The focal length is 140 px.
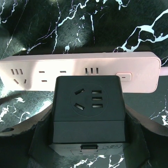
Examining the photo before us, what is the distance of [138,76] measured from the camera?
0.493 feet

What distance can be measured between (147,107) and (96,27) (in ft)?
0.440

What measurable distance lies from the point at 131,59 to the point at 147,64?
17mm

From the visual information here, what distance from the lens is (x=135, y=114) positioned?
99 millimetres

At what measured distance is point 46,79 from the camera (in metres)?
0.173

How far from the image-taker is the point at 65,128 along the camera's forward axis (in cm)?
9.8

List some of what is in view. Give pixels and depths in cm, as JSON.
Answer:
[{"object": "black socket cube", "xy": [88, 98], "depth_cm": 11.0}]

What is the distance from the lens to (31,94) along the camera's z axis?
0.232 m

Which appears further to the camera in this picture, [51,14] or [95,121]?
[51,14]

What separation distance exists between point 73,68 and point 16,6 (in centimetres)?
10.4

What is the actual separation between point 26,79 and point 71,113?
10.4cm

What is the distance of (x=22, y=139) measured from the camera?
64mm

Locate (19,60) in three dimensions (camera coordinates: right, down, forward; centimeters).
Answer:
(-8.1, -2.9, 17.4)

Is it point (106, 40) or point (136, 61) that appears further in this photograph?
point (106, 40)

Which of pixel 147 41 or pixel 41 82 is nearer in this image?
pixel 147 41

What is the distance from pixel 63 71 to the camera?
16.5 cm

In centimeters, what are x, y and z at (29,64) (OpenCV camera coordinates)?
(-6.7, -2.4, 17.1)

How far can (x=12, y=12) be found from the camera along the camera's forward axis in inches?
6.88
